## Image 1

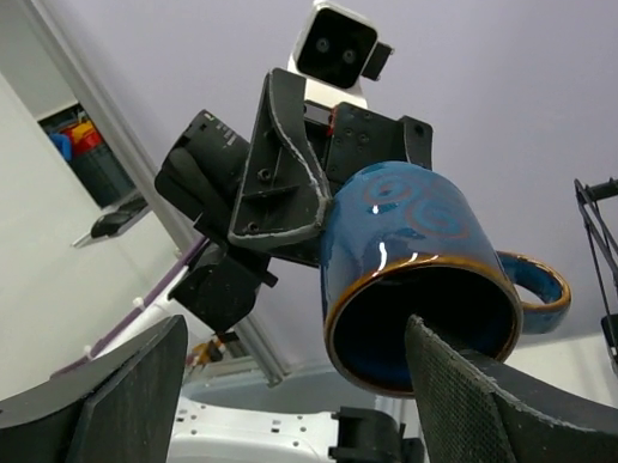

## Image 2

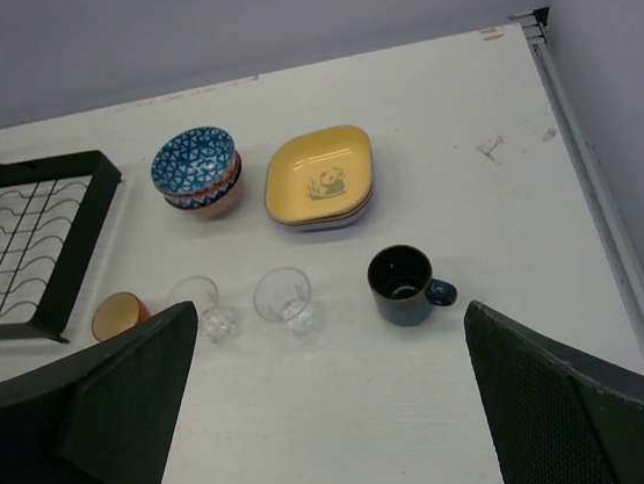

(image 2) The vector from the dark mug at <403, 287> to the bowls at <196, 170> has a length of 34 centimeters.
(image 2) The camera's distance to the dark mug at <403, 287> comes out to 50 centimeters.
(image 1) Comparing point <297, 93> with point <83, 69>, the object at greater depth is point <83, 69>.
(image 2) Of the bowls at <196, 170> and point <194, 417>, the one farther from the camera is the bowls at <196, 170>.
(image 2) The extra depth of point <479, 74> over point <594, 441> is 60 centimeters.
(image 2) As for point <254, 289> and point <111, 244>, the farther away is point <111, 244>.
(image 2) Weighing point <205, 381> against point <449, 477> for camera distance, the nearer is point <449, 477>.
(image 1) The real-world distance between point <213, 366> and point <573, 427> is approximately 101 centimeters.
